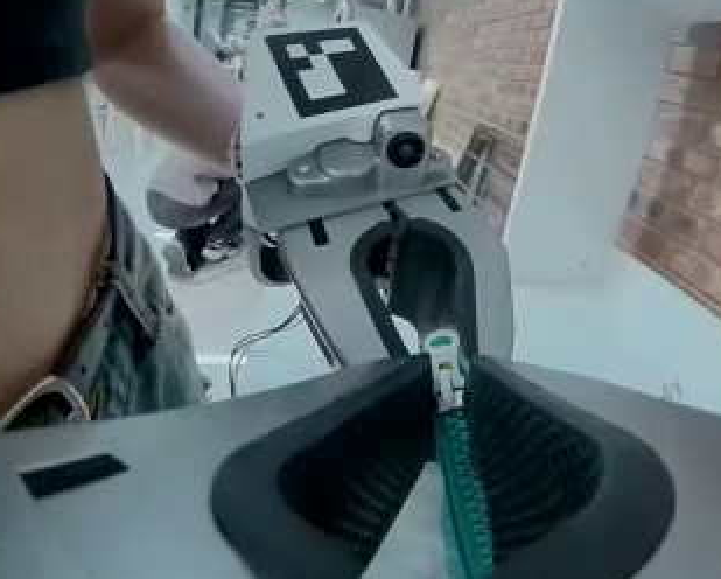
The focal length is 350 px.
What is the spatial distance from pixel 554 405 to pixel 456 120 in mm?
1679

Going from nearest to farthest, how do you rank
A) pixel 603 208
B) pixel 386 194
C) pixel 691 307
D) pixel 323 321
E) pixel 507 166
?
pixel 323 321, pixel 386 194, pixel 691 307, pixel 603 208, pixel 507 166

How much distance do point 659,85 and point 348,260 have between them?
24.47 inches

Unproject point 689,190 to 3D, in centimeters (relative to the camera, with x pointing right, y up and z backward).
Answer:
(55.6, 13.9, -41.9)

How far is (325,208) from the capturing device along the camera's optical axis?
0.15 meters

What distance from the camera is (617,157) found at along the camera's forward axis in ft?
1.48

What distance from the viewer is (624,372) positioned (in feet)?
1.29

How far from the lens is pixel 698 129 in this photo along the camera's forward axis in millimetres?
373

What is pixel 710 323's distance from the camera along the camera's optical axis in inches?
13.87

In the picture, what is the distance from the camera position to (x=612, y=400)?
0.07 metres

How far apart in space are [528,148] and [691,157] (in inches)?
12.49

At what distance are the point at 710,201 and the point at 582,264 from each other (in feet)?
0.85

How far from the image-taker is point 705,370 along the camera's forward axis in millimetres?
357

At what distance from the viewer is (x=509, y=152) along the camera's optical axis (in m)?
1.02

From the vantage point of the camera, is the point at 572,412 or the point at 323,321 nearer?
the point at 572,412

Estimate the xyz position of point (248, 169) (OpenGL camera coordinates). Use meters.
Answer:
(-0.049, 0.049, -0.147)

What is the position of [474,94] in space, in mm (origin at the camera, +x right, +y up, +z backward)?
(465, 821, -1283)

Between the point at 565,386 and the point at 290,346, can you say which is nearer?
the point at 565,386

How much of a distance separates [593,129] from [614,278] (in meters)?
0.28

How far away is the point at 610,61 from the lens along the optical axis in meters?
0.36

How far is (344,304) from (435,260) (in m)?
0.05

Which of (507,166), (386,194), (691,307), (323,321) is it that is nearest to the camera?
(323,321)

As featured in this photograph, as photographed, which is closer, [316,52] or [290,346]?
[316,52]
